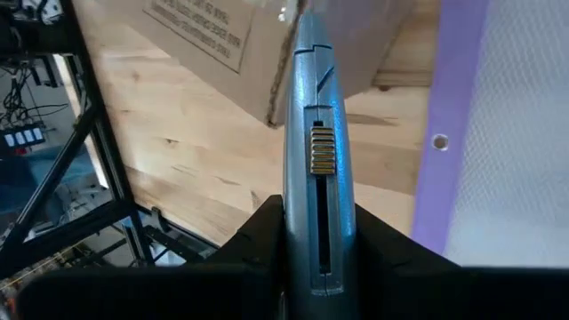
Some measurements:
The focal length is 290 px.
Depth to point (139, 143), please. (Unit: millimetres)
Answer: Roughly 544 mm.
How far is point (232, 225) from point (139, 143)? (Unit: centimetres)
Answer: Roughly 25.2 cm.
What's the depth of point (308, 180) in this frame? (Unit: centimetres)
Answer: Roughly 8.0 cm.
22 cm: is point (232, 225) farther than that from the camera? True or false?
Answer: True.
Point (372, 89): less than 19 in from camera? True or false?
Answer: True.
